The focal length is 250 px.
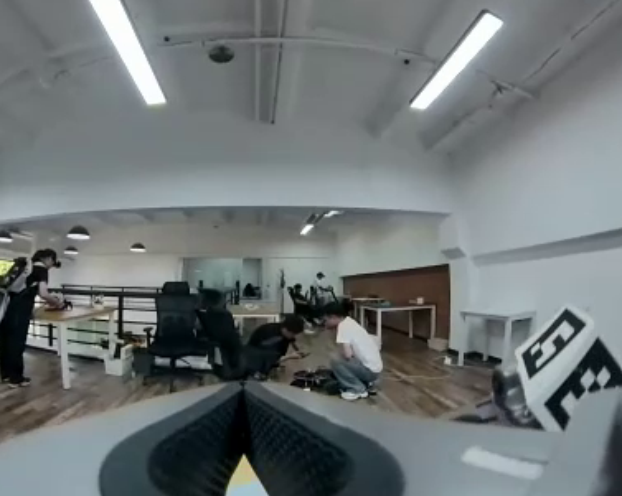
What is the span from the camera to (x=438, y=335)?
444.7 cm

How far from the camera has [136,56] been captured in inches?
52.07

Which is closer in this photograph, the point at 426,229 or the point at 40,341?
the point at 40,341

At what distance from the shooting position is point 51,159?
8.180 feet

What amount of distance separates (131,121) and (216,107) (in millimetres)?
1360

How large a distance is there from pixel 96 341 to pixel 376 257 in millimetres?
5773

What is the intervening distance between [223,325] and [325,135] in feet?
9.872

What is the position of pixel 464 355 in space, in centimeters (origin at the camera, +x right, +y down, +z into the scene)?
(251.3, 163.4, 367.3)

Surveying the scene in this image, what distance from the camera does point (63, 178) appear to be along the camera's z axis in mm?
2536

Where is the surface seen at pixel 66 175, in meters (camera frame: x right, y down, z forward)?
(-3.598, -1.210, 2.554)

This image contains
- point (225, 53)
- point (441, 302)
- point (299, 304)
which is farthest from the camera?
point (299, 304)

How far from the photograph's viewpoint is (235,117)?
128.95 inches

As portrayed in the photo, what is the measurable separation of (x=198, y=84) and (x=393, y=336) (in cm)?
579.3

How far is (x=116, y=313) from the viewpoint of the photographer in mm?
2858

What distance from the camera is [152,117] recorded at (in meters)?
2.967

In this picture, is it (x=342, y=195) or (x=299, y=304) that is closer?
(x=342, y=195)

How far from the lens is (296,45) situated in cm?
215.8

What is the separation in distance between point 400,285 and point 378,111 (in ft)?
12.030

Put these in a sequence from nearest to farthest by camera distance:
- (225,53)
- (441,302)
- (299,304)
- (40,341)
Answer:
1. (225,53)
2. (40,341)
3. (441,302)
4. (299,304)

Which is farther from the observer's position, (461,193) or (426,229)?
(426,229)

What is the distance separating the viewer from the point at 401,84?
292.2cm

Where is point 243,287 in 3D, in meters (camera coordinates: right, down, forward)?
(-1.419, 0.847, 5.094)

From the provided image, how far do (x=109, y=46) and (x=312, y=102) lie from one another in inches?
103.28
